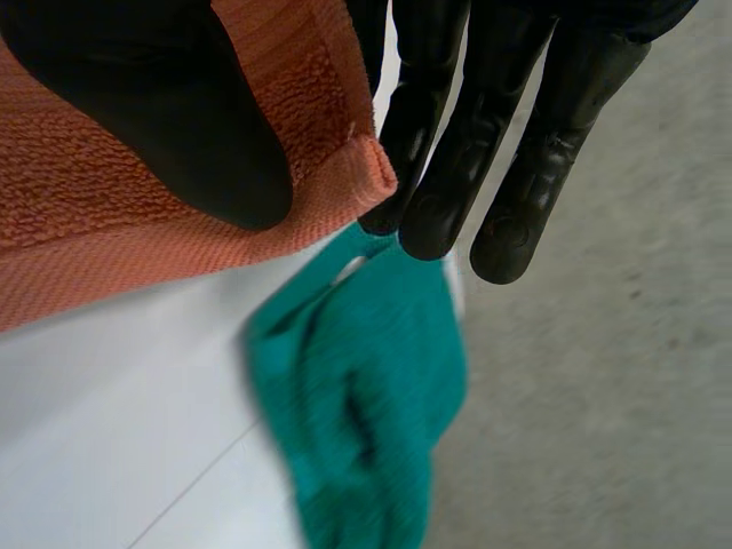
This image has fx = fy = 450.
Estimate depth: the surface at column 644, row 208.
About 19.7 in from the camera.
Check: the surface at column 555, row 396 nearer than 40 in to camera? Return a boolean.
True
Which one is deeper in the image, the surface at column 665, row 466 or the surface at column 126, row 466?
That would be the surface at column 665, row 466.
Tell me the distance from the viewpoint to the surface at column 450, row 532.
Approximately 31.1 in.
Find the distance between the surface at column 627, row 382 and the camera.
Somewhere near 22.6 in.
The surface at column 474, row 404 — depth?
About 26.8 in from the camera.
